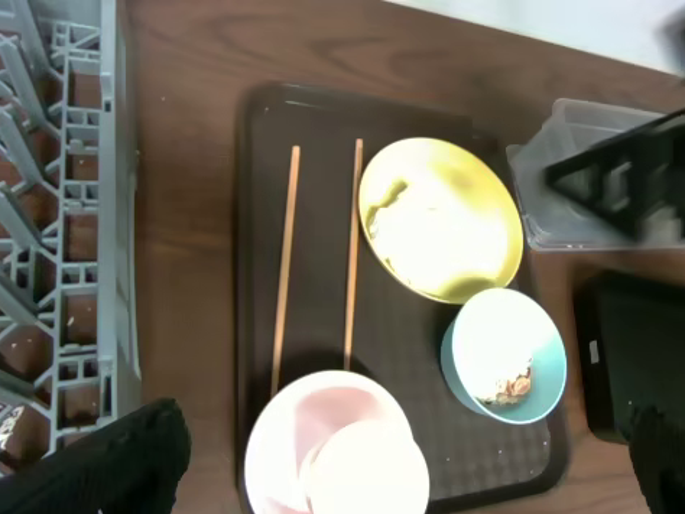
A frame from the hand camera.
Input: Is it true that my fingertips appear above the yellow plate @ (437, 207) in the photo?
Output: No.
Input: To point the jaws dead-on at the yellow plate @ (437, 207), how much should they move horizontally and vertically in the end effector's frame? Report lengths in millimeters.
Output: To line the gripper up with the yellow plate @ (437, 207) in its own frame, it should move 32 millimeters to the right and 95 millimeters down.
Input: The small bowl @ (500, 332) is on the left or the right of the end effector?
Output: For the small bowl @ (500, 332), it's right.
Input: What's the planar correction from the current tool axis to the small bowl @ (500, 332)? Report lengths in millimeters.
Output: The in-plane displacement from the gripper axis to the small bowl @ (500, 332) amounts to 93 millimeters to the right and 197 millimeters down.
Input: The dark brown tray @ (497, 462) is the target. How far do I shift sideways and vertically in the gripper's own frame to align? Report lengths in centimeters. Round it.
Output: Shift 8 centimeters to the right and 28 centimeters down.
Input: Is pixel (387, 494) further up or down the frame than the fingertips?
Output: Pixel (387, 494) is further down in the frame.
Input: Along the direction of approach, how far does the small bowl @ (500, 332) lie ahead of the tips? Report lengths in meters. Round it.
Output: Approximately 0.32 meters.
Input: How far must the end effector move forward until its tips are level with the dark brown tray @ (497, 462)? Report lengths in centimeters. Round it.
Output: Approximately 23 centimeters.
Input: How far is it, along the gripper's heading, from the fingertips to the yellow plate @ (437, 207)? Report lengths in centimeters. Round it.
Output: I'd say 40 centimeters.
